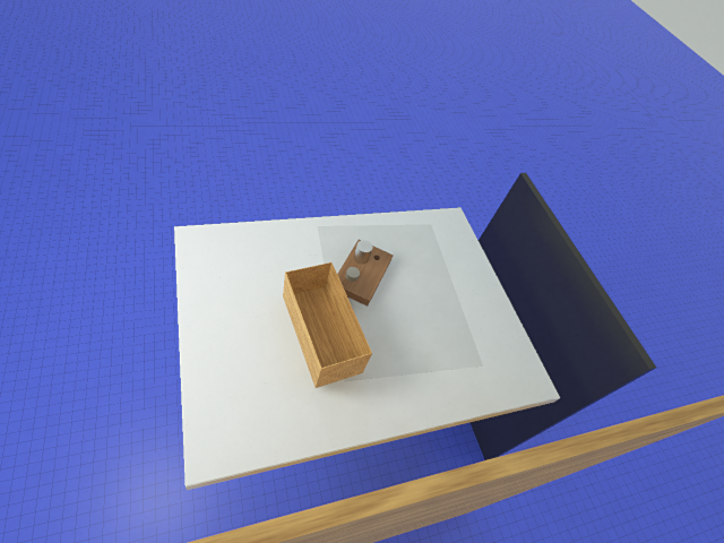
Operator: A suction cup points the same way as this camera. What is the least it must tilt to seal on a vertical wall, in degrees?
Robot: 52°.
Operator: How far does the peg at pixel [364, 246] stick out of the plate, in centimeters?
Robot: 4.7 centimetres.
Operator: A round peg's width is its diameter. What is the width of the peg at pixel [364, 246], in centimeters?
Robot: 3.7 centimetres.
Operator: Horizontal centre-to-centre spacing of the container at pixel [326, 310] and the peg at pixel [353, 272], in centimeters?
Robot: 15.8 centimetres.
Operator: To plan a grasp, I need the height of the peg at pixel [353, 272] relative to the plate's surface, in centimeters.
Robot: 1.7 centimetres.
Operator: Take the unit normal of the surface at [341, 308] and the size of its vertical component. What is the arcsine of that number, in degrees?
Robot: 2°.
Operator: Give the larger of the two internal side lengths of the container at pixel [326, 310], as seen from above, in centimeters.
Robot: 22.3 centimetres.
